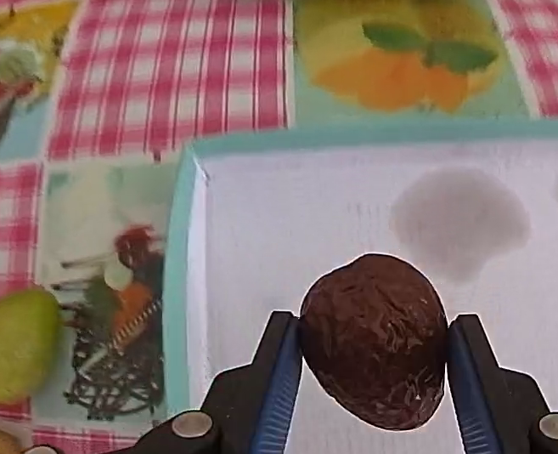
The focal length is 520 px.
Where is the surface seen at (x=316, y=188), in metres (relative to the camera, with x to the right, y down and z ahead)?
(0.016, -0.016, 0.222)

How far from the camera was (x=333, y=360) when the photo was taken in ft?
0.365

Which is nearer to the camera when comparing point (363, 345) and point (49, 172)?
point (363, 345)

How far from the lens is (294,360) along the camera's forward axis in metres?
0.112

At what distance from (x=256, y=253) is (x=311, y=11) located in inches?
5.48

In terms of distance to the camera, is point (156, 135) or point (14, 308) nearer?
point (14, 308)

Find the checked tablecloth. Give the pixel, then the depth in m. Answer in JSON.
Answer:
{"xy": [173, 67], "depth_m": 0.255}

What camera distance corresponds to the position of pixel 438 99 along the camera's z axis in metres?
0.235

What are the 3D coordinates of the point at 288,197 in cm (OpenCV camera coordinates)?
(0.4, -1.2, 22.2)

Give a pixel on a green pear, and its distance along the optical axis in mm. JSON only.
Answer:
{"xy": [12, 345], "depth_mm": 185}

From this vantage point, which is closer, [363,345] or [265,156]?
[363,345]

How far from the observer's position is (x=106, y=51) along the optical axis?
0.871 feet

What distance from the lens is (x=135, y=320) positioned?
0.217m

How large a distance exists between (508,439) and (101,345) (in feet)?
0.602

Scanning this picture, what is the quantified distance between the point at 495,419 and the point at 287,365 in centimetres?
4.5

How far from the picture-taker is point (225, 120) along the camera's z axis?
9.44 inches

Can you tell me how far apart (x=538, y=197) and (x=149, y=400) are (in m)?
0.189

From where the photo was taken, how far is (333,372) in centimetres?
11.3

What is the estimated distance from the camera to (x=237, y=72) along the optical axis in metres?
0.250
